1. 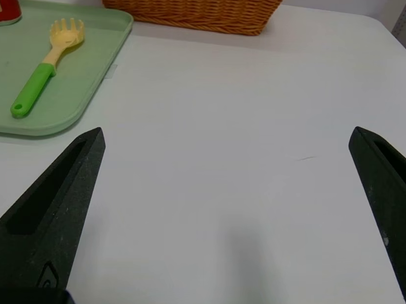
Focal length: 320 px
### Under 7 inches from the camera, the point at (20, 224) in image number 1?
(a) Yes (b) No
a

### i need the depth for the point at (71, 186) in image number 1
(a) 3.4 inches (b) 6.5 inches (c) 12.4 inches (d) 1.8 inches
a

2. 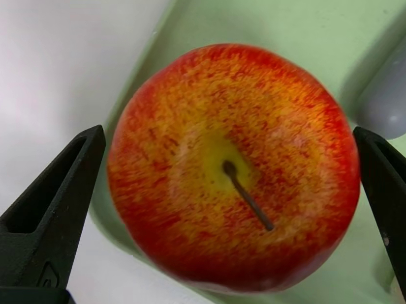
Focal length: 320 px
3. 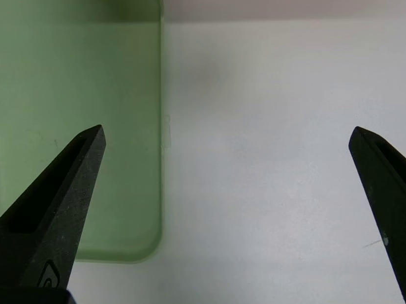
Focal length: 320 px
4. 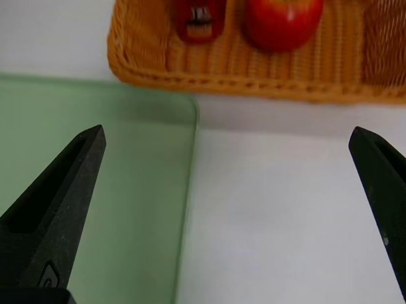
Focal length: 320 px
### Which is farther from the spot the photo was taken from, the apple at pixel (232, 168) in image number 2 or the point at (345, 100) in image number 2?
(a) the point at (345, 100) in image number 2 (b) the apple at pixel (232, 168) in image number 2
a

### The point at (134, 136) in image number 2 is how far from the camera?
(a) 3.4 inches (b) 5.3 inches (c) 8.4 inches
a

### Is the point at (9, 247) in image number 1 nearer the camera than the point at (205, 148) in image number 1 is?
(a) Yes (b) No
a

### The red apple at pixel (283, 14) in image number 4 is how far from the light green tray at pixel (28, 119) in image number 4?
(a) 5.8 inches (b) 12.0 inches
b

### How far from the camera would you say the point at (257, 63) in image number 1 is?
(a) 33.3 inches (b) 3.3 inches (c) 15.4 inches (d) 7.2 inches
c

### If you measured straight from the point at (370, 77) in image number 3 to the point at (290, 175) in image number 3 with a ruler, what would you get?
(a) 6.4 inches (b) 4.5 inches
b

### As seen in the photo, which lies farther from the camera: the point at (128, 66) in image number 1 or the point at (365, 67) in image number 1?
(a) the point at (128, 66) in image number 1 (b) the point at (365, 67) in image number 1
b

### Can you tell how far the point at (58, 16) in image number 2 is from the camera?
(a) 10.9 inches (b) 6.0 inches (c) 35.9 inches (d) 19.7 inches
b

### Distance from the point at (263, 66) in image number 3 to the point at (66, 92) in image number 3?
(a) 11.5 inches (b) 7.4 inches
b

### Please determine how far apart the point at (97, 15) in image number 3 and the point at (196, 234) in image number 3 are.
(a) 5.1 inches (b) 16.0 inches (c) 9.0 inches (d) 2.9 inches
c

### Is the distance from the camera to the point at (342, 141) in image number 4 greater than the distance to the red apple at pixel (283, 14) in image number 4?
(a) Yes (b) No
a

